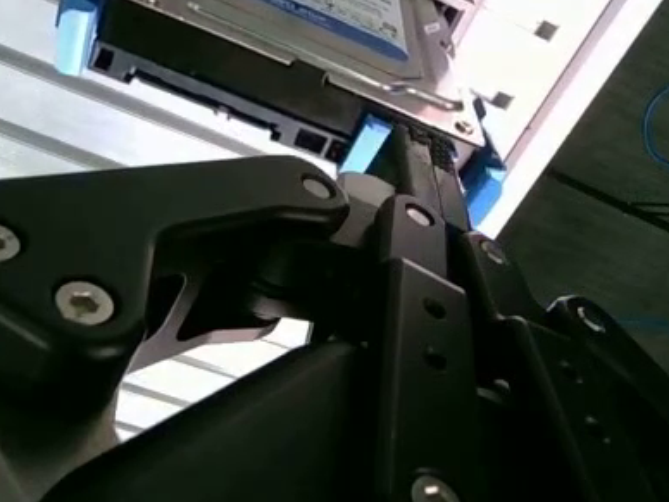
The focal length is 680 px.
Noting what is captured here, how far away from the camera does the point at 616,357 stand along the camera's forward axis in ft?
0.367

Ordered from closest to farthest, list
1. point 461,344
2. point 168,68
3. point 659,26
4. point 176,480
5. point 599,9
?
point 176,480, point 461,344, point 168,68, point 599,9, point 659,26

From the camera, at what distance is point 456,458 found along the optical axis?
0.072 metres

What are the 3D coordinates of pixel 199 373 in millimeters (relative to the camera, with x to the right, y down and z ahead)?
(-88, 80, 454)

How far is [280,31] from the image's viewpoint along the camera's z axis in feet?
0.573

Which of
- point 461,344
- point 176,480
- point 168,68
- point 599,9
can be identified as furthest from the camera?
point 599,9

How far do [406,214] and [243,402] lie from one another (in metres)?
0.055

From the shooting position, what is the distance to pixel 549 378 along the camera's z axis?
9.0cm

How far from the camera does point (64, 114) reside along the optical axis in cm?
34.5

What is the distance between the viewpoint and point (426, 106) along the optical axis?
186mm

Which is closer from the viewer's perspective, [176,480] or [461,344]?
[176,480]

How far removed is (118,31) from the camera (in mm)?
160

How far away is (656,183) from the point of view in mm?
1296

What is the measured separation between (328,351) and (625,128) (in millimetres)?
1281

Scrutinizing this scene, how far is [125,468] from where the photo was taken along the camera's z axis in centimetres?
6.4

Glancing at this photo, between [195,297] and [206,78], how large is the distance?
0.080 meters

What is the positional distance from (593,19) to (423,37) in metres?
0.134

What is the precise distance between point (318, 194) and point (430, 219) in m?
0.024

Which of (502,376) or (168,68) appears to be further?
(168,68)

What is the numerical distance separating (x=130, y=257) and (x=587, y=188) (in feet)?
4.328

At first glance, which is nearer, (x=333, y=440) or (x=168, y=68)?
(x=333, y=440)

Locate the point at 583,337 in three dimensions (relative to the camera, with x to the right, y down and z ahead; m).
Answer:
(0.042, 0.015, 0.114)

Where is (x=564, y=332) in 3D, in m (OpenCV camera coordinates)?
(0.039, 0.014, 0.116)
